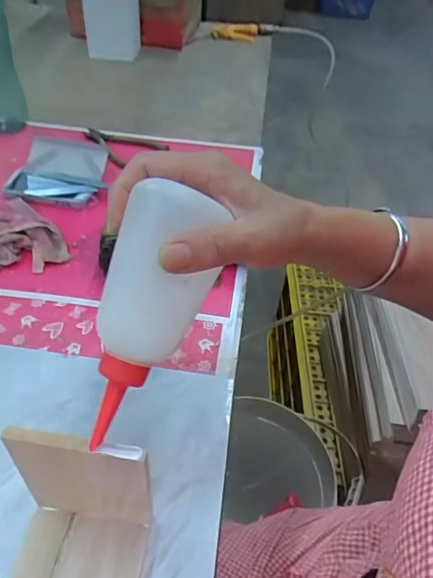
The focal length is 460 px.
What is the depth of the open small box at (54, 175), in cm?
69.2
